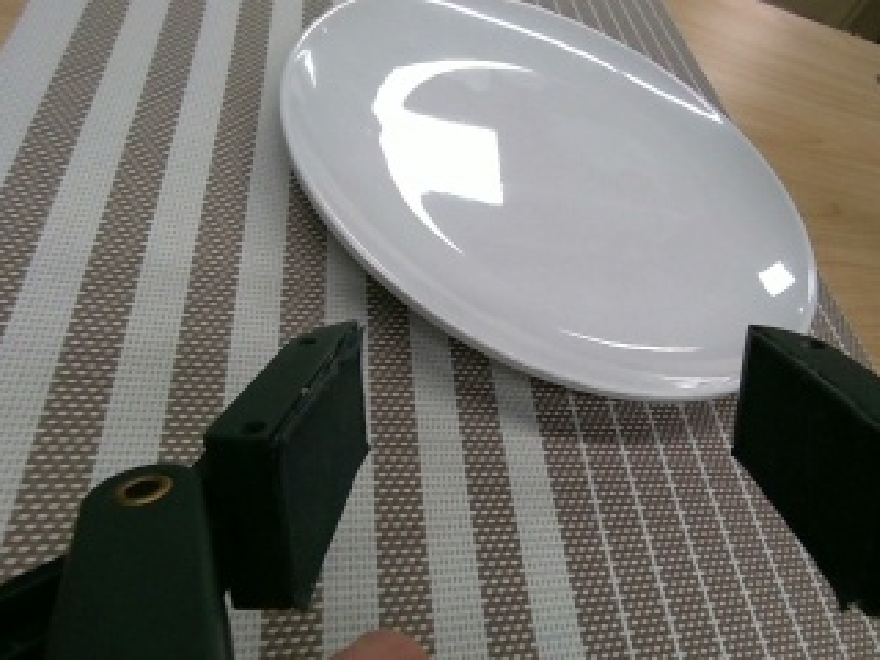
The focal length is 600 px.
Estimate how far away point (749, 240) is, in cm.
23.8
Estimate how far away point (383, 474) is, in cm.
14.0
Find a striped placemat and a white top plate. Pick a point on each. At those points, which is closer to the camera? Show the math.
Striped placemat: pixel (562, 529), depth ≈ 14.7 cm
White top plate: pixel (537, 185), depth ≈ 22.3 cm
Depths: 14.7 < 22.3
Closer: striped placemat
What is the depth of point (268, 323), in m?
0.153
